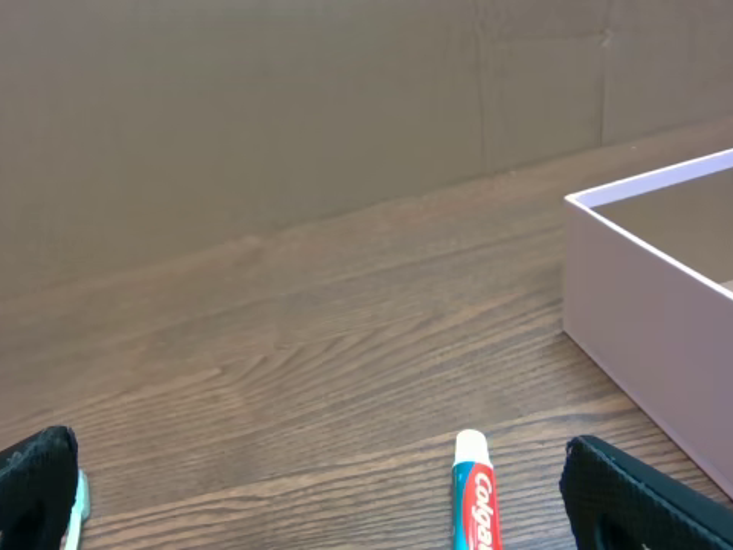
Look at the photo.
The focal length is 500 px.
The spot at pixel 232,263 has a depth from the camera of 21.9 inches.
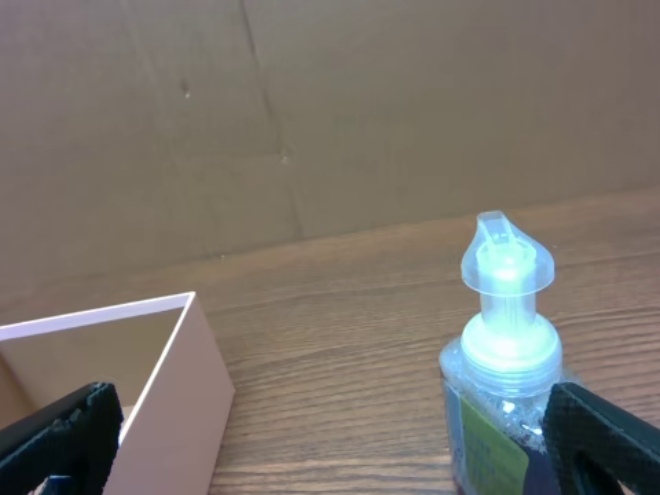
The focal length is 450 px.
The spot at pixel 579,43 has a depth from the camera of 20.2 inches.
